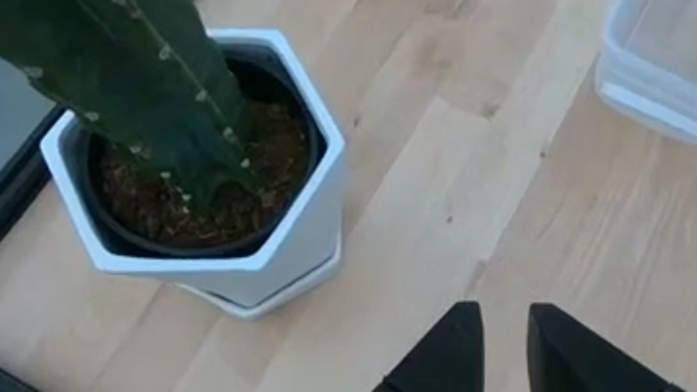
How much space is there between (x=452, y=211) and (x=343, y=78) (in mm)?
132

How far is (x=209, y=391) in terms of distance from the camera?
16.35 inches

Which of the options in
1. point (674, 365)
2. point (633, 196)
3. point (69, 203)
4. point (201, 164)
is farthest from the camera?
point (633, 196)

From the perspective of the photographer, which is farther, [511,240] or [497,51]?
[497,51]

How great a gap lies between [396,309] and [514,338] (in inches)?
3.19

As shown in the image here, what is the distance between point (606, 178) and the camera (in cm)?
43.1

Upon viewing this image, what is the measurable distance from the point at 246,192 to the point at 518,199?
0.202 m

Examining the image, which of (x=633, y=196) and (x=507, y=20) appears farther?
(x=507, y=20)

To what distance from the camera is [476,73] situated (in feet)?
1.550

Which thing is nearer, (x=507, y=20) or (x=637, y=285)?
(x=637, y=285)

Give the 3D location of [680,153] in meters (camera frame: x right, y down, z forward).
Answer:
(0.242, -0.032, 0.431)

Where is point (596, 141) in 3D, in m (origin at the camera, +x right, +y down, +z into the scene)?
(0.182, -0.040, 0.442)

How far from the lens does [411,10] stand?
49.8cm

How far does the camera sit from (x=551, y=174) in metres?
0.437

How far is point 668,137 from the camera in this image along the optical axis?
0.436 metres

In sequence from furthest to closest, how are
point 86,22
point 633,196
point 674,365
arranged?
point 633,196
point 674,365
point 86,22

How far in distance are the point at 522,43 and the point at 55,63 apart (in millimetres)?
360

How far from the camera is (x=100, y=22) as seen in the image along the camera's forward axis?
20.5 centimetres

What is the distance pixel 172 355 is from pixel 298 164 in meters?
0.177

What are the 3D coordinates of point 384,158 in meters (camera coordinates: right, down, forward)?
(0.027, -0.026, 0.457)

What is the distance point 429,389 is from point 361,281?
0.357 m

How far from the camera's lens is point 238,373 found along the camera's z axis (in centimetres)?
41.7

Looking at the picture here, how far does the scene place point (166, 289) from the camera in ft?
1.450
